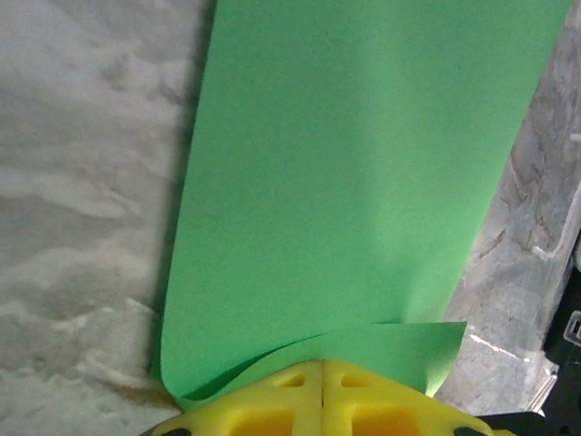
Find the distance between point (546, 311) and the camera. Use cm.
Roughly 30.4 cm from the viewpoint.
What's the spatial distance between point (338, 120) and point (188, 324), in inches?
I'd say 1.6 in.
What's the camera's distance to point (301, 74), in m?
I'd estimate 0.064 m.
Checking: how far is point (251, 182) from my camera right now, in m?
It's 0.064 m away.
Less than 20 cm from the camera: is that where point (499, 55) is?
Yes.
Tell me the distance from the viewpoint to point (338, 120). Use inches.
Somewhere near 2.9 in.
